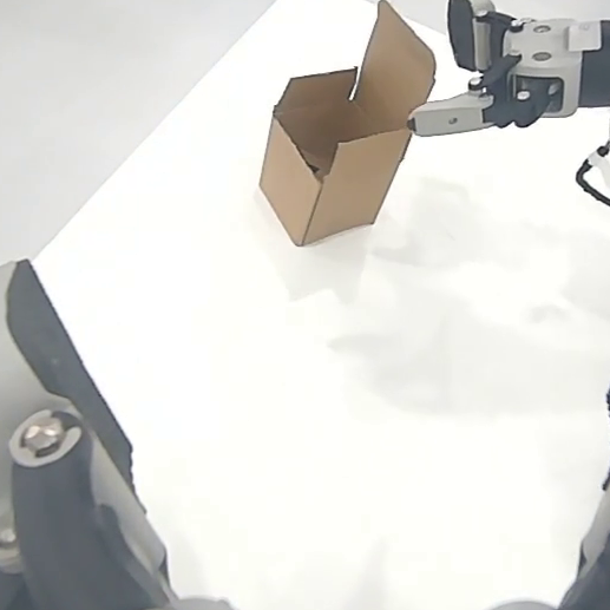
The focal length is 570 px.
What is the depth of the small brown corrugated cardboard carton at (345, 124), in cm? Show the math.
Actual size ≈ 10.6 cm
Opposite edges: (283, 97), (405, 151)
Apparent size = √((405 - 283)² + (151 - 97)²) = 133 px
Distance from the camera = focal length · actual size / apparent size = 570 · 10.6 / 133 = 45.4 cm
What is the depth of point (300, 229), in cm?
48.0
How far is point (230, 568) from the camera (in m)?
0.335
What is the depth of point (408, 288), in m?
0.495
